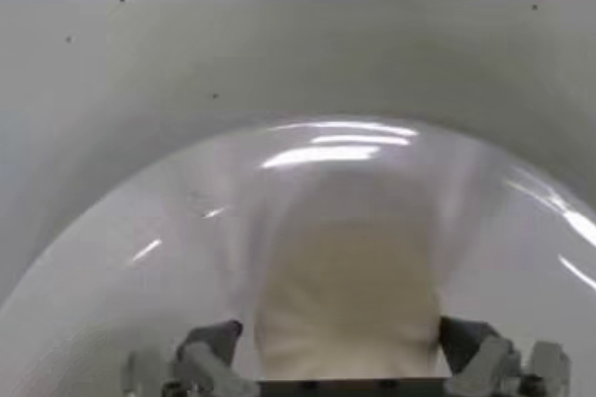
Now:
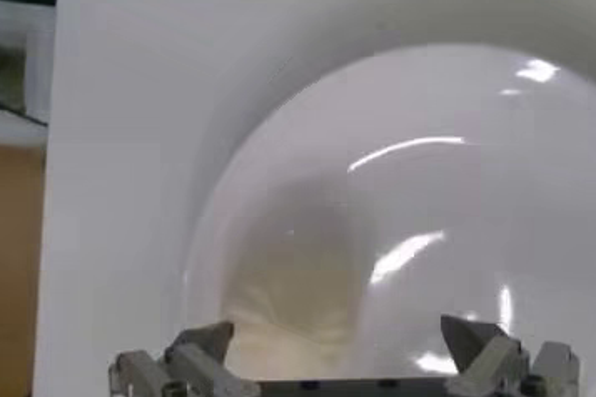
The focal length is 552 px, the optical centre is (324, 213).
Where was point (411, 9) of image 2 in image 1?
[254, 71]
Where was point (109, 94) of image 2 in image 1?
out of view
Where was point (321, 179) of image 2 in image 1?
[151, 315]
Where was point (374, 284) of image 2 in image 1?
out of view
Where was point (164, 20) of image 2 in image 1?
out of view
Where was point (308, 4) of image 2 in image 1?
[113, 78]
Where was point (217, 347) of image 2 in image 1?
on the gripper
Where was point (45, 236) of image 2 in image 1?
out of view
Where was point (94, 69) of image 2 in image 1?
out of view
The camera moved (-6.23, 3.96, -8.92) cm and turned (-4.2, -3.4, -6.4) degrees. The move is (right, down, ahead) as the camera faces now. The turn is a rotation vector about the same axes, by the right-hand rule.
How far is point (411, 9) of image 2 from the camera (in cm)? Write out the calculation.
In image 1: (254, 71)
Lens distortion: small
With the camera's turn undone = (254, 71) rotated by (4.2, 3.4, 6.4) degrees = (305, 23)
Parallax in x = 305 - 411 = -106 px
Pixels from centre = 305 - 324 = -19 px
Depth = (focal length · move right - pixels from centre · move ahead) / parallax = (552 · (-6.23) - (-19) · (-8.92)) / (-106) = (-3438.96 - 169.48) / (-106) = -3608.44 / (-106) = 34.0 cm
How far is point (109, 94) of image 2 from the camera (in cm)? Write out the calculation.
In image 1: out of view, so can't triangulate
Depth by eye ≈ 34.1 cm
